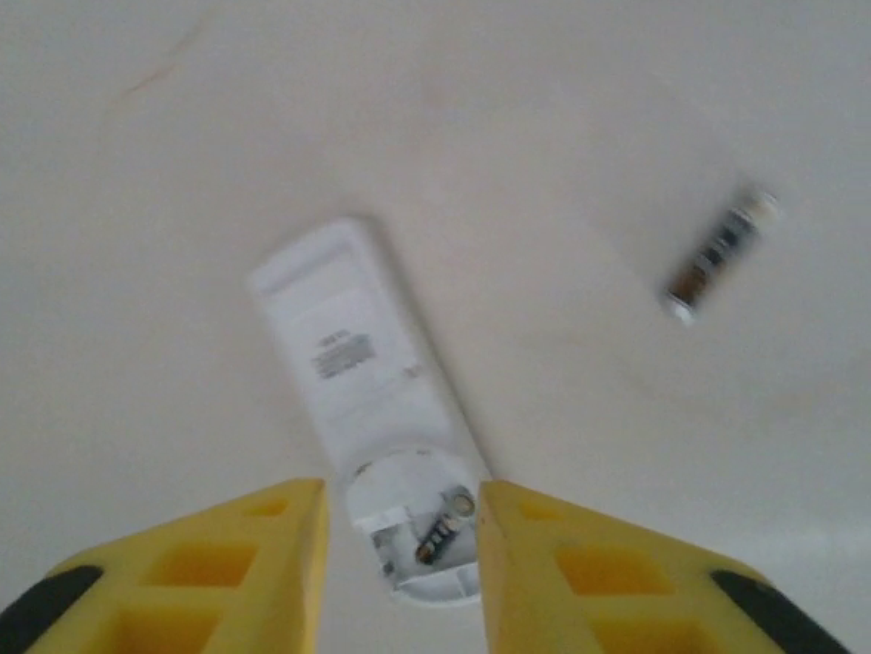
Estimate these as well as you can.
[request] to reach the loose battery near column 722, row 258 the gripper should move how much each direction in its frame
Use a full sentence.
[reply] Expressed in the hand's own frame, the displacement to the loose battery near column 722, row 258 is 0.098 meters to the right, 0.004 meters up and 0.096 meters forward.
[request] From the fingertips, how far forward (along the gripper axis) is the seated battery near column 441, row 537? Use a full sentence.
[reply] Along the gripper's pointing direction, the seated battery near column 441, row 537 lies ahead of the fingertips by 0.078 meters.
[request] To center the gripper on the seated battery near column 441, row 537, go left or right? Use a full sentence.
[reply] In the photo, the seated battery near column 441, row 537 is found to the right of the gripper.
